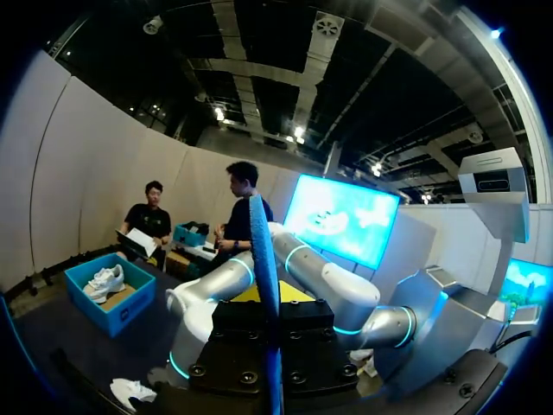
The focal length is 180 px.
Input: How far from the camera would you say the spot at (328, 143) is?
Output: 5.97 m.
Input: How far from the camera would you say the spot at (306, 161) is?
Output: 6.87 m.
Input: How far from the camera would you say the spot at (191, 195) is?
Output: 2.52 m.
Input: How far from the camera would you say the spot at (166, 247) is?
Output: 1.86 m.
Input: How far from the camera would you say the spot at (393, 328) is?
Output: 0.30 m.
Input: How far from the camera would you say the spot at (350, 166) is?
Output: 6.48 m.
